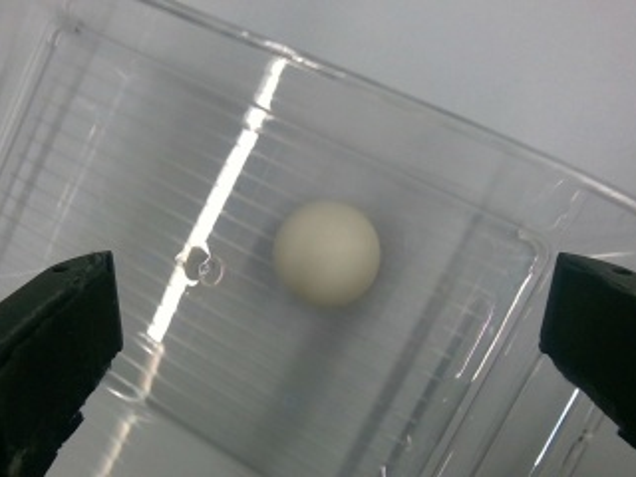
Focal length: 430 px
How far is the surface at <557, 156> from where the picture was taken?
Roughly 180mm
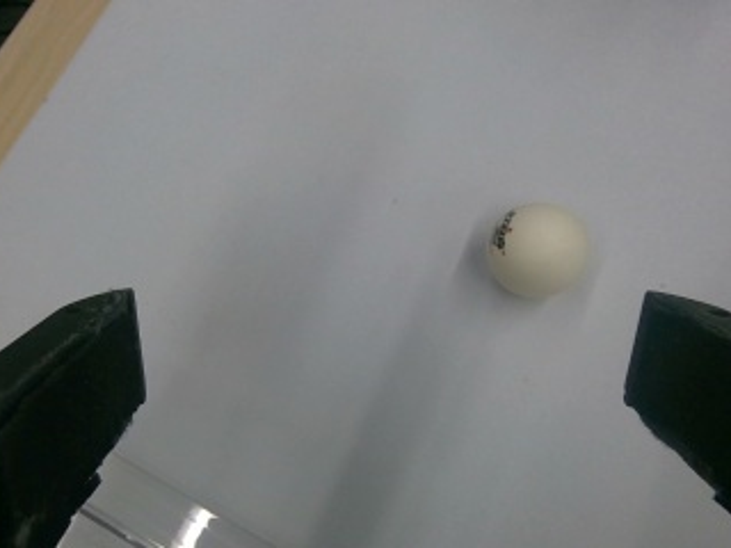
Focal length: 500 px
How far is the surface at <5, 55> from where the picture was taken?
Roughly 359mm
